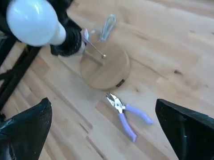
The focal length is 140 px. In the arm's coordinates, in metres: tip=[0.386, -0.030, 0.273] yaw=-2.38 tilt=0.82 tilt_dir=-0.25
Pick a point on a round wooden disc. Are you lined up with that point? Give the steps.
Round wooden disc: pixel (105, 66)
Spot straight below the gripper: (154, 119)
Error right in the image ~ -0.105 m
Error up in the image ~ 0.143 m
Image right, in the arm's axes = (cos(yaw), sin(yaw)) = (cos(-2.38), sin(-2.38)) = (-0.724, -0.690)
Image up, in the arm's axes = (-sin(yaw), cos(yaw)) = (0.690, -0.724)
Move = error right * image right + error up * image up = -0.105 * (-0.724, -0.690) + 0.143 * (0.690, -0.724) = (0.175, -0.031) m
Target = tip + move = (0.386, -0.030) + (0.175, -0.031) = (0.561, -0.061) m
Length of the move = sqrt(0.175**2 + (-0.031)**2) = 0.178 m
Lined up (within 0.02 m)? 0.178 >= 0.02, so no
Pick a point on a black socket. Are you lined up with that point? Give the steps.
Black socket: pixel (68, 41)
Spot straight below the gripper: (154, 119)
Error right in the image ~ -0.138 m
Error up in the image ~ 0.164 m
Image right, in the arm's axes = (cos(yaw), sin(yaw)) = (cos(-2.38), sin(-2.38)) = (-0.724, -0.690)
Image up, in the arm's axes = (-sin(yaw), cos(yaw)) = (0.690, -0.724)
Move = error right * image right + error up * image up = -0.138 * (-0.724, -0.690) + 0.164 * (0.690, -0.724) = (0.213, -0.024) m
Target = tip + move = (0.386, -0.030) + (0.213, -0.024) = (0.599, -0.054) m
Length of the move = sqrt(0.213**2 + (-0.024)**2) = 0.214 m
Lined up (within 0.02 m)? 0.214 >= 0.02, so no
